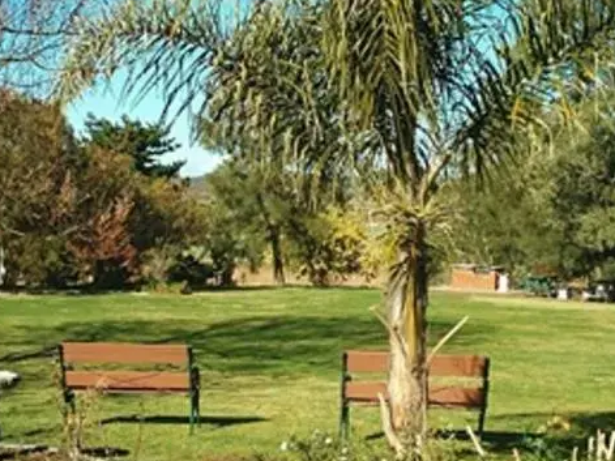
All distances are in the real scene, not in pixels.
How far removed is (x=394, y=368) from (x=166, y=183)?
50.8 meters

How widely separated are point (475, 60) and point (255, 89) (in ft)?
5.21

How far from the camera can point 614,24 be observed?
23.4 feet

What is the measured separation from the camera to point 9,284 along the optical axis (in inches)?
1886

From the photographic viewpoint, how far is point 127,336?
2384 cm

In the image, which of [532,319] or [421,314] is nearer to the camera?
[421,314]

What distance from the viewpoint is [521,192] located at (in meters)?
8.59

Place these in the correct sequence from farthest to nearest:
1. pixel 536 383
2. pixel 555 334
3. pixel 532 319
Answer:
pixel 532 319 > pixel 555 334 > pixel 536 383

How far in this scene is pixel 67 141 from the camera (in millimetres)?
43273

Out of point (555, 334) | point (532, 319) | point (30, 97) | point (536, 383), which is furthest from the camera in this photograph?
point (532, 319)

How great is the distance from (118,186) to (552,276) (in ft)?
75.7

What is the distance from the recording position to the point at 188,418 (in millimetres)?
11399

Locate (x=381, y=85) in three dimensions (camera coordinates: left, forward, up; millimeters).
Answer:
(-487, 6933, 949)

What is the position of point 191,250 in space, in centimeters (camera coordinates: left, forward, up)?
(607, 5531, -102)

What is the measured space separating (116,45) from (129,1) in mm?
332

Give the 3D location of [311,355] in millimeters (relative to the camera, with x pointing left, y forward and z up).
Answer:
(-73, 19845, -2350)

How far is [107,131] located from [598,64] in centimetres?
5773

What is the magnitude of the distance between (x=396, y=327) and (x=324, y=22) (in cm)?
210

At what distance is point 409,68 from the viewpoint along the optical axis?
6613 mm

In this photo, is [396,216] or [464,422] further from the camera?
[464,422]

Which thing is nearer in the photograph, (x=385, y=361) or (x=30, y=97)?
(x=385, y=361)

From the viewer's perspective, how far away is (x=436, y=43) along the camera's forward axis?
281 inches

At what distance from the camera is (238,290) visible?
1945 inches
